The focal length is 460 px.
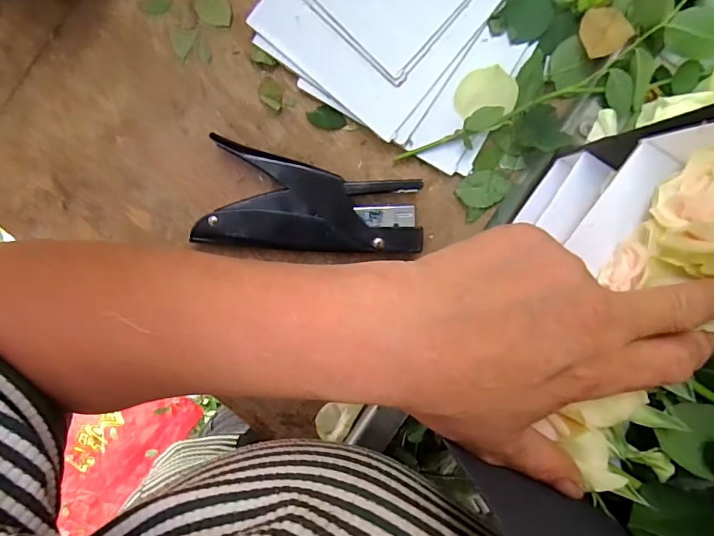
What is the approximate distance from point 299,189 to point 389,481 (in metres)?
0.193

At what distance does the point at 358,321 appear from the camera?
0.550 feet

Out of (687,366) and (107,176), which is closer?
(687,366)

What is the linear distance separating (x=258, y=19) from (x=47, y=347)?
0.790ft

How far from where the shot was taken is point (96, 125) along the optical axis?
0.311 meters

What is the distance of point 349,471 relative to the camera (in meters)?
0.172

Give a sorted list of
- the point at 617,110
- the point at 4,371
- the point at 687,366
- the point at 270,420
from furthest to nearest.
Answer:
the point at 270,420 → the point at 617,110 → the point at 687,366 → the point at 4,371

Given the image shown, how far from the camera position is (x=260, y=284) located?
0.178 m

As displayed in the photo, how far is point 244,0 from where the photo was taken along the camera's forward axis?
0.312 m

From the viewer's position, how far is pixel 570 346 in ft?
0.580

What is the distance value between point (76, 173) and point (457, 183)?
0.267m

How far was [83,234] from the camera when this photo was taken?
1.050 feet

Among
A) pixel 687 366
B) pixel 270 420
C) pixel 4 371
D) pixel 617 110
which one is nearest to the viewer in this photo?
pixel 4 371

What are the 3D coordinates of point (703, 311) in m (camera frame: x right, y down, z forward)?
(0.133, 0.018, 0.195)

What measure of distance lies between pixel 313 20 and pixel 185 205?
14.8 cm

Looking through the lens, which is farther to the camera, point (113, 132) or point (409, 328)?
point (113, 132)

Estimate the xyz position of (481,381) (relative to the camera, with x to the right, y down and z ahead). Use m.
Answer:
(0.045, 0.042, 0.173)

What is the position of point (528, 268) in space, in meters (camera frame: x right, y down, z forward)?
(0.063, 0.001, 0.183)

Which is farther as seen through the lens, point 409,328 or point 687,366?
point 687,366

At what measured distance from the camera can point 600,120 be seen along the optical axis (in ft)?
1.021

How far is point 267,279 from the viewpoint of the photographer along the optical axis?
180 millimetres

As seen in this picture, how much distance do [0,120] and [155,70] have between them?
0.375 ft

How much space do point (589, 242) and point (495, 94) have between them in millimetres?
133
